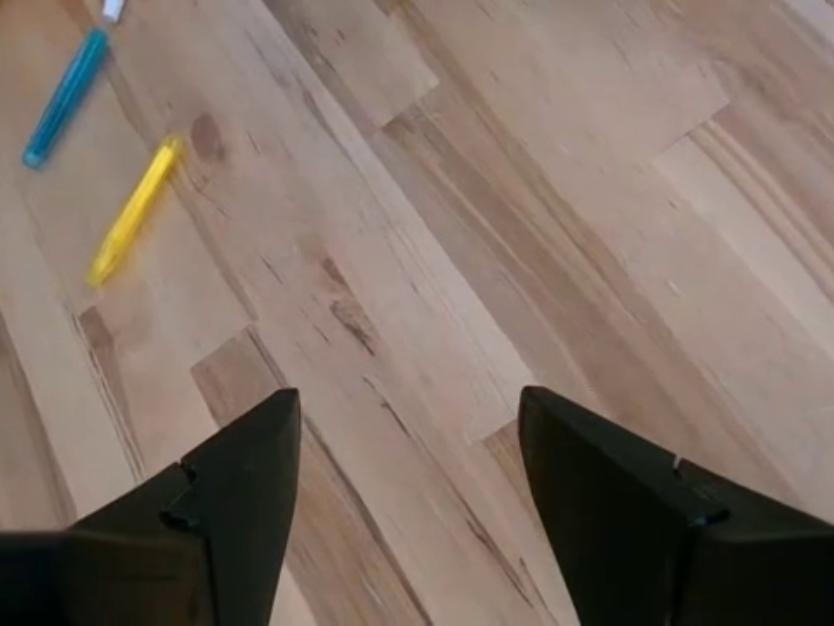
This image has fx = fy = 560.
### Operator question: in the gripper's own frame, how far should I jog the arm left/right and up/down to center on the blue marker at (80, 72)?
Left: 17.5 centimeters and up: 7.2 centimeters.

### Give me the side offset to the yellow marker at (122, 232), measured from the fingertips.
Left: 13.6 centimeters.

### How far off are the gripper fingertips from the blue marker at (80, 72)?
About 31.8 centimeters.

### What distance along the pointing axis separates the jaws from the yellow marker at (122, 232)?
About 19.2 centimeters.

